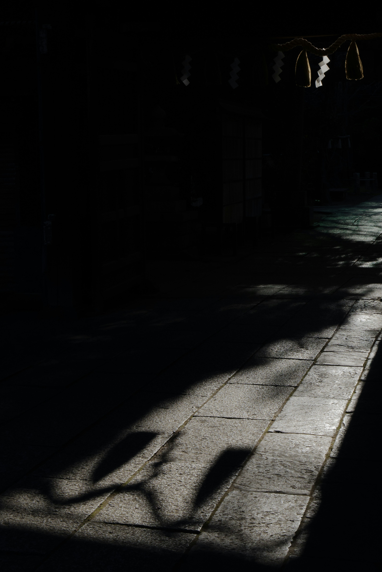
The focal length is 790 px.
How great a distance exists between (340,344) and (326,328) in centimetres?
64

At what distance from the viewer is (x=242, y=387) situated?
222 inches

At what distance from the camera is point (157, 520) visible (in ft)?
11.4

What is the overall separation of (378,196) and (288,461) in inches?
1175

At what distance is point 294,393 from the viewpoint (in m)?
5.46

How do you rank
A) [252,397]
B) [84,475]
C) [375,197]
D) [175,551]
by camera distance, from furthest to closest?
1. [375,197]
2. [252,397]
3. [84,475]
4. [175,551]

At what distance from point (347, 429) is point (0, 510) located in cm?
210

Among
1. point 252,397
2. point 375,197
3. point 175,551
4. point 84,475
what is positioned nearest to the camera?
point 175,551

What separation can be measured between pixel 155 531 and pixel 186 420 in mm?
1552

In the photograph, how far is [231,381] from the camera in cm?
581

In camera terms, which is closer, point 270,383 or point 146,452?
point 146,452

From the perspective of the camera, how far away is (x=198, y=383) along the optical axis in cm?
574

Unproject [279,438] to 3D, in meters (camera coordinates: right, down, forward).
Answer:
(0.51, 0.88, 4.52)

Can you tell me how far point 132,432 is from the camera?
4.69 m

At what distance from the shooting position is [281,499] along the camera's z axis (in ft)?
12.0

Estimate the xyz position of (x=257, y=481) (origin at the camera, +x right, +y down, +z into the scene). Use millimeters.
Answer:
(328, 969, 3900)

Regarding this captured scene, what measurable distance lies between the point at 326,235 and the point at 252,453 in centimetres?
1337

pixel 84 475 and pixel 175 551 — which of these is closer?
pixel 175 551

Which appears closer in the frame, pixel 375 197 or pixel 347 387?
pixel 347 387

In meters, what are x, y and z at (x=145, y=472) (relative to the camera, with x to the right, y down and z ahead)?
(-0.23, 0.96, 4.05)

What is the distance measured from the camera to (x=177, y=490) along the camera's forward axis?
12.5 ft

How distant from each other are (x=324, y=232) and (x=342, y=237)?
3.89 feet

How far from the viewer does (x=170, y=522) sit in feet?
11.3
